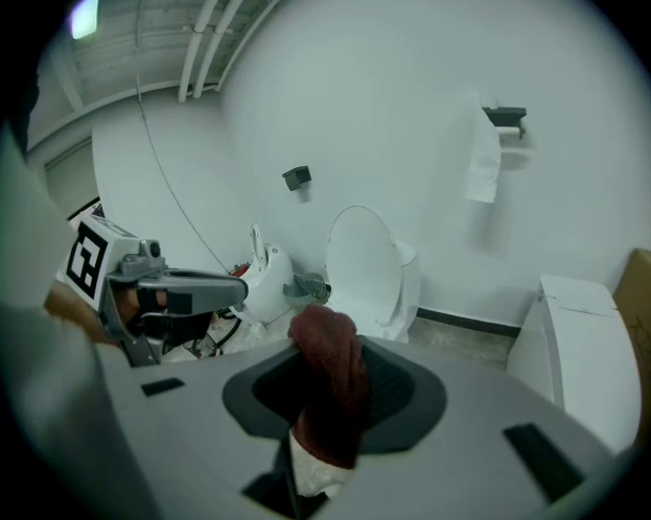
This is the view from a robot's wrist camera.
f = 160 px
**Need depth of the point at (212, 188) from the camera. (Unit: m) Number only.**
1.505

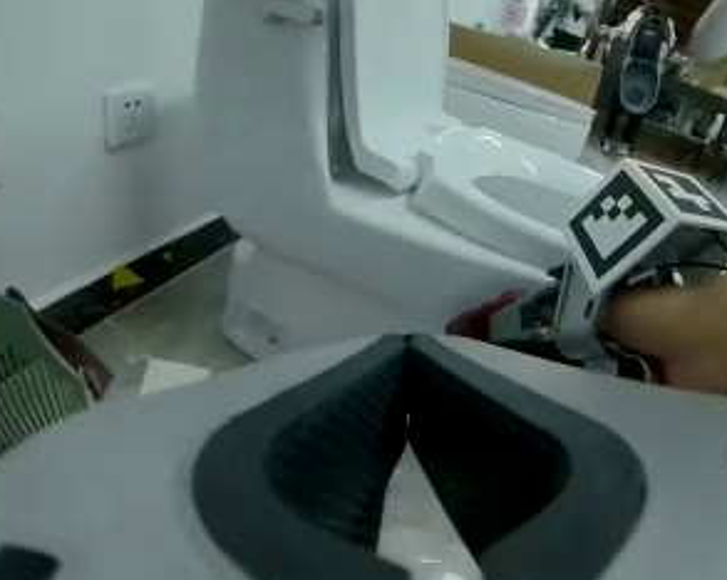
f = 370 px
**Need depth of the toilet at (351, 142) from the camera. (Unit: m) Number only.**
0.373

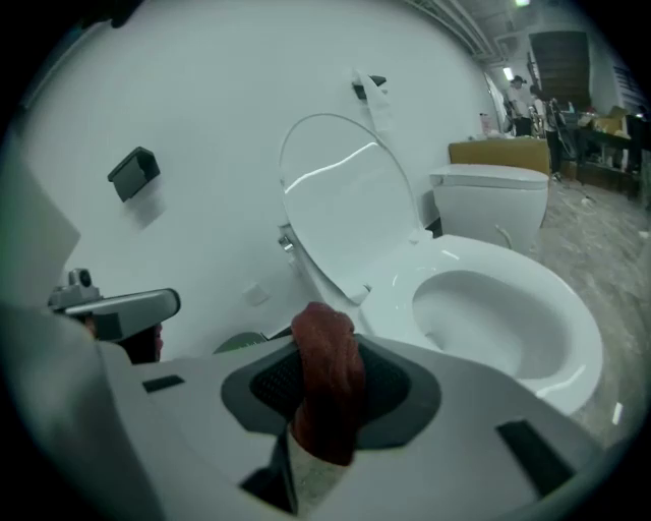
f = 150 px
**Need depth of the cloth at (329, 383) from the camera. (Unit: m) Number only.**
0.072

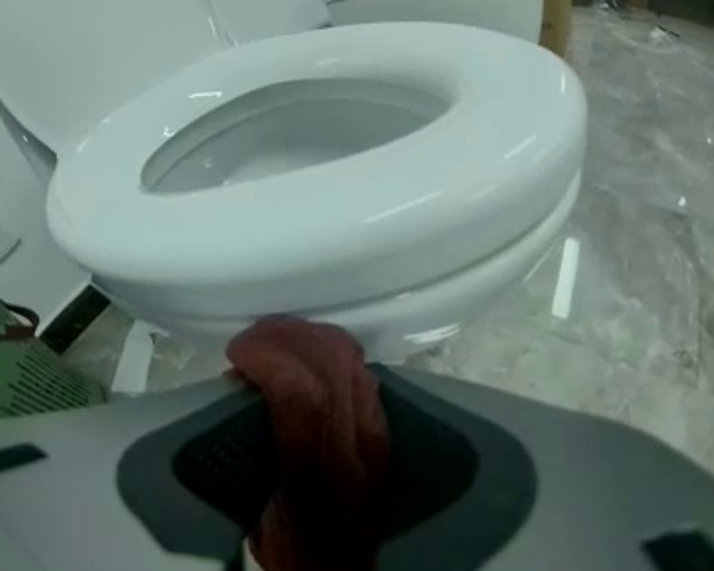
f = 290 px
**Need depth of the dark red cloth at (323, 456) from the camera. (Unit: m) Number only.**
0.095

